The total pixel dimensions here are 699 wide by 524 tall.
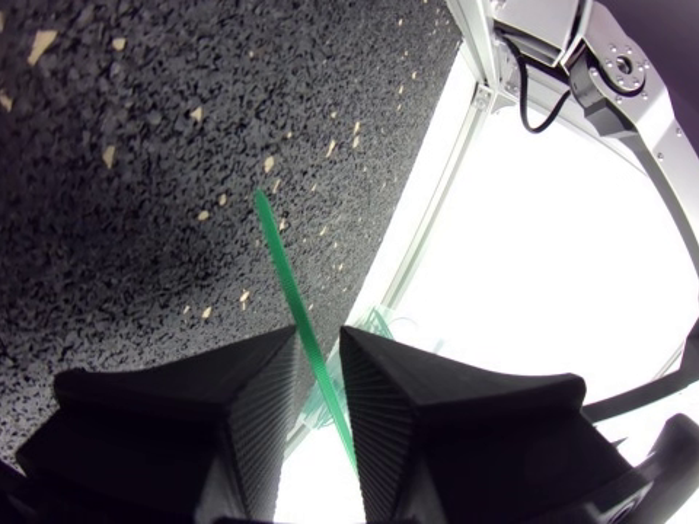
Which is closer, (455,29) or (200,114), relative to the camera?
(200,114)

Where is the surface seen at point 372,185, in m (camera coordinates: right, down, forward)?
(0.014, -0.048, 0.203)

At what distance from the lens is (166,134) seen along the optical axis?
0.06 m

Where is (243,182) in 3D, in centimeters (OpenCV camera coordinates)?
(-3.1, -2.3, 9.3)

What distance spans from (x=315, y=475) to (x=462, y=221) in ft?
1.98

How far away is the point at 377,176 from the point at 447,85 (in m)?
0.18

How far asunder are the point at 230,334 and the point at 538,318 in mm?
709

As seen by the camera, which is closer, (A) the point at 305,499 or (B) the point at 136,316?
(B) the point at 136,316

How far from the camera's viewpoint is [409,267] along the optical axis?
28.02 inches

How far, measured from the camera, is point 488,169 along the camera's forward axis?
60.1 centimetres

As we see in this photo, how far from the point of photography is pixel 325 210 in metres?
0.16

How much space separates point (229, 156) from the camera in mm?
81

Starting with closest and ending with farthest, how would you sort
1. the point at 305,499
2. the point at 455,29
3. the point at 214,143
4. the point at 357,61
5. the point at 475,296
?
1. the point at 214,143
2. the point at 357,61
3. the point at 455,29
4. the point at 305,499
5. the point at 475,296

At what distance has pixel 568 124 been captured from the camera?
459mm

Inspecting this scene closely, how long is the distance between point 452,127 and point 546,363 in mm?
593

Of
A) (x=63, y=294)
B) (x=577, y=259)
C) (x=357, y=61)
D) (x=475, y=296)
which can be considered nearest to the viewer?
(x=63, y=294)

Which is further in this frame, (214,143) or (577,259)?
(577,259)

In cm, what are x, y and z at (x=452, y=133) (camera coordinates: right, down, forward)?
(17.0, -20.6, 49.1)

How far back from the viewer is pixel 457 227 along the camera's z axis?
0.67m

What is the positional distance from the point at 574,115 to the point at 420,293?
514 mm

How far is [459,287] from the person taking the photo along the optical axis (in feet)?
2.35

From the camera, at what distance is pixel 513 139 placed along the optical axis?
558 mm

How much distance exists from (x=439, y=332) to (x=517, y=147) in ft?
1.51
